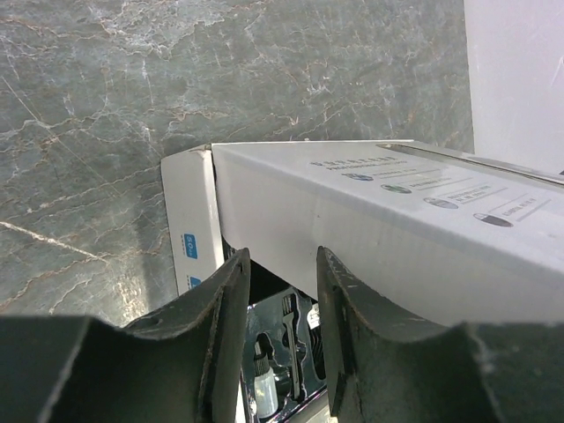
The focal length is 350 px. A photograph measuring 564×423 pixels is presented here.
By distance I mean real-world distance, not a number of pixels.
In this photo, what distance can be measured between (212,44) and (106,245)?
170 millimetres

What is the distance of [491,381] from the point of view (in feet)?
0.100

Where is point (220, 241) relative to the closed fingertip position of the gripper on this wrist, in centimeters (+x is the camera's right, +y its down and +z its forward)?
(-3.7, -0.2, 5.3)

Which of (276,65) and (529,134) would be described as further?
(529,134)

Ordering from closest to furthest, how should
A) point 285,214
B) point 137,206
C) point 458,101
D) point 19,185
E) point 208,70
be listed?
1. point 285,214
2. point 19,185
3. point 137,206
4. point 208,70
5. point 458,101

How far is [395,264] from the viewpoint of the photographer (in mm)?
120

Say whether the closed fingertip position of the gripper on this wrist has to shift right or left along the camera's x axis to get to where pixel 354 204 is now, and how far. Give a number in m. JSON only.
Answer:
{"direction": "right", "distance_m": 0.027}

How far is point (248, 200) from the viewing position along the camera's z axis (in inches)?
7.10

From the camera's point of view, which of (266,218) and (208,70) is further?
(208,70)

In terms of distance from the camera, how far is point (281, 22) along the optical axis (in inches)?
12.55

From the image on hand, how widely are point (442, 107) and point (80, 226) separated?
1.865 feet

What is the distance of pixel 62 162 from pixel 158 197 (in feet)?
0.199

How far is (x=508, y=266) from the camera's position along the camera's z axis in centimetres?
9.5

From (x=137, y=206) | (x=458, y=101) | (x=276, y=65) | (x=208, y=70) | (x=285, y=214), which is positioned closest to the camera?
(x=285, y=214)

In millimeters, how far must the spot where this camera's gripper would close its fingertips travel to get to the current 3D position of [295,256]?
14

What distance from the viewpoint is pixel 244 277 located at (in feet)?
0.419

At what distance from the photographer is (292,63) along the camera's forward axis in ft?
1.077

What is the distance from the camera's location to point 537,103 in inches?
24.97

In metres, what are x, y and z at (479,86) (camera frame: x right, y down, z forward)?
(0.386, -0.254, 0.685)

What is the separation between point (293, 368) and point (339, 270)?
17.4cm

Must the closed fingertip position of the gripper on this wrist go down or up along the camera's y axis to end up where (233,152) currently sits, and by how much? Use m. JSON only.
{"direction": "up", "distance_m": 0.051}

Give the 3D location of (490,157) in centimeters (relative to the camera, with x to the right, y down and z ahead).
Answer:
(41.5, -11.4, 70.0)

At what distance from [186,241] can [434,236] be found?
16.3 centimetres

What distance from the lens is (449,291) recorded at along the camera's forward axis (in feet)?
0.350

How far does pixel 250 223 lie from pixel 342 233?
62mm

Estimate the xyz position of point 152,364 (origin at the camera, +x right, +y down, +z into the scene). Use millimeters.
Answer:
(-19, 21, 47)

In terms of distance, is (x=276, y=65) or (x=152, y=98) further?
(x=276, y=65)
